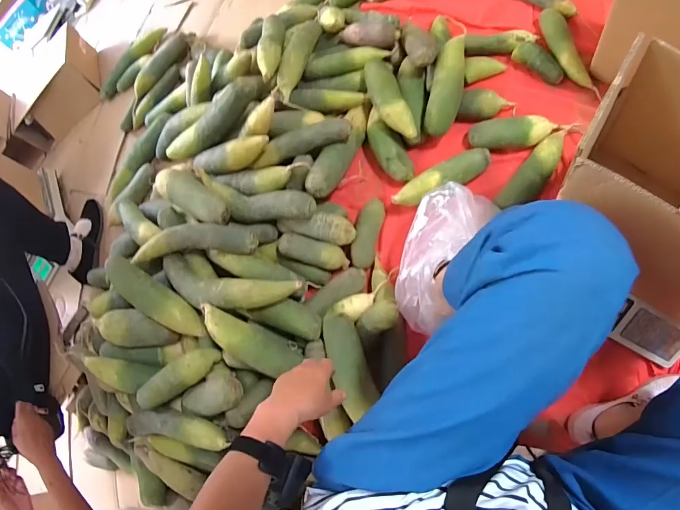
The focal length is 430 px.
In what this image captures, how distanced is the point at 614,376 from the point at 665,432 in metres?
0.316

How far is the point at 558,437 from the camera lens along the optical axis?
0.623 m

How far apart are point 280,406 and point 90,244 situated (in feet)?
3.012

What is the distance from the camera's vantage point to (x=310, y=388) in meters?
0.483

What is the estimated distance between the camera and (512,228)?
0.317 m

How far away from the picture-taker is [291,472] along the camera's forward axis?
43.0cm

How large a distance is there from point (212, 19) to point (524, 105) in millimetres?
968

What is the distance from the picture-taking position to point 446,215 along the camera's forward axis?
2.195 feet

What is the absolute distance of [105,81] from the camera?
120.7cm

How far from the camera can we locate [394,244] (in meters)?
0.789

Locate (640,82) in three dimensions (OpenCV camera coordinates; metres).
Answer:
(0.362, -0.224, 0.403)

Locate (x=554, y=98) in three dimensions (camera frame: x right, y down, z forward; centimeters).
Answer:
(42.4, -32.6, 74.7)

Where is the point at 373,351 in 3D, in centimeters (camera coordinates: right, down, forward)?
(5.4, 16.8, 73.2)

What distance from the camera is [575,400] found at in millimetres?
625

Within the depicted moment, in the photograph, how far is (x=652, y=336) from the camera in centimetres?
55.6
